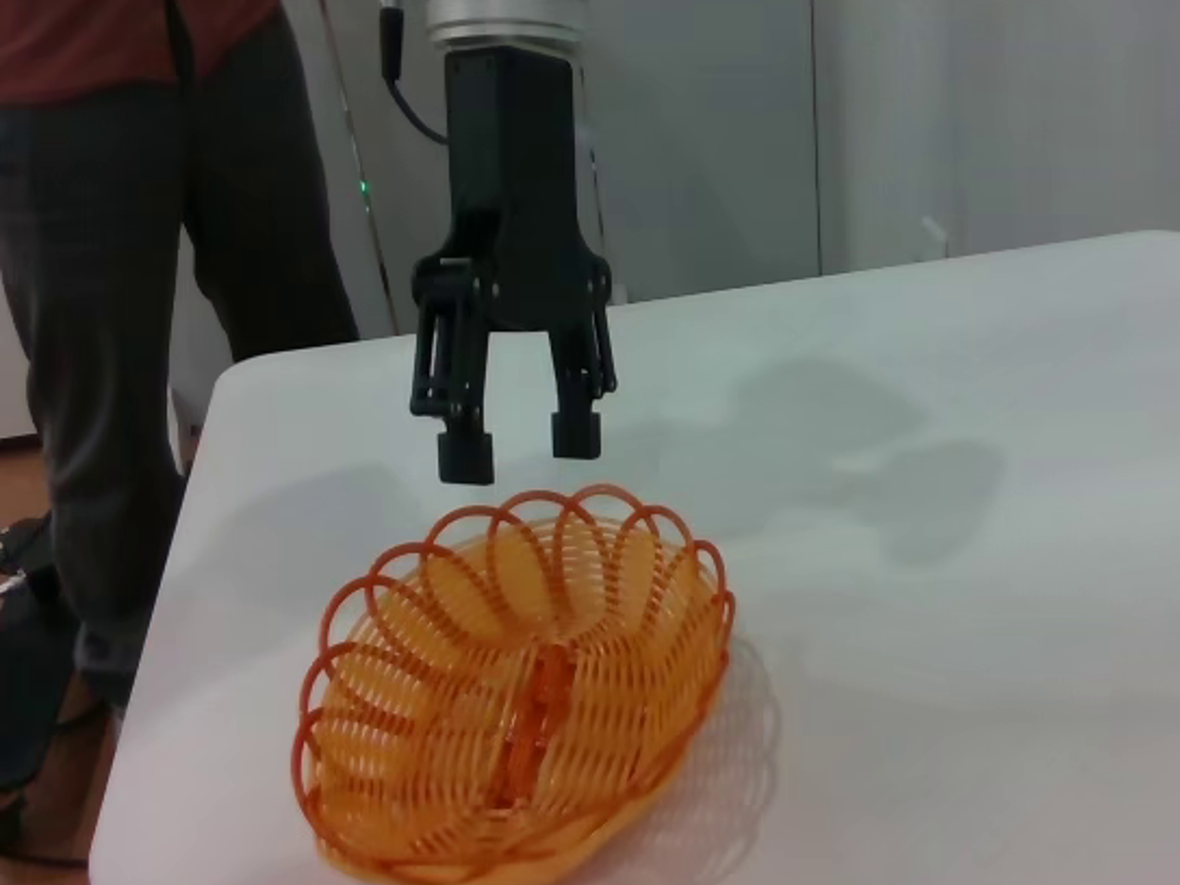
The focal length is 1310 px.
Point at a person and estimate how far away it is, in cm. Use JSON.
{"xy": [131, 228], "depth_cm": 115.6}
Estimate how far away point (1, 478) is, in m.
2.087
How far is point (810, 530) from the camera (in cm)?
58.3
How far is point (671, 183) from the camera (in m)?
2.002
